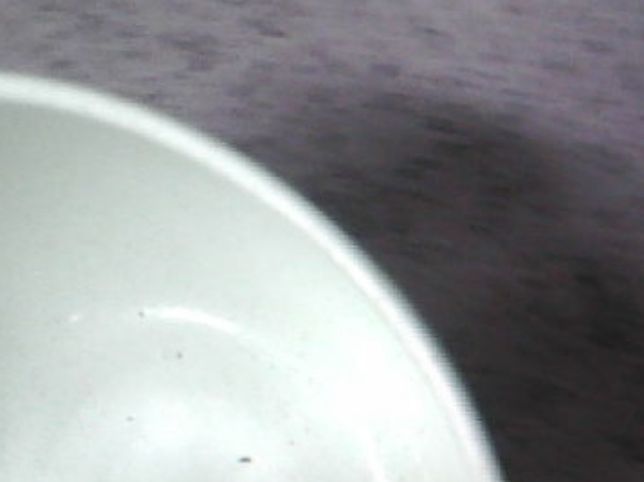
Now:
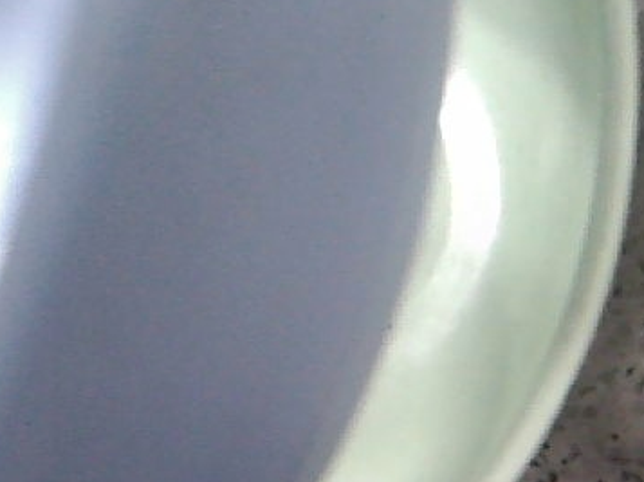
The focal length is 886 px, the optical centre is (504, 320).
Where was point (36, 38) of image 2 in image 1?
out of view
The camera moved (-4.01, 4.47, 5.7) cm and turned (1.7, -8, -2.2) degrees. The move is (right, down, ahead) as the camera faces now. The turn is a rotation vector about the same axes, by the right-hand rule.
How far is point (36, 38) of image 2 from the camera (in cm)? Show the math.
In image 1: out of view, so can't triangulate
Depth by eye ≈ 14.9 cm
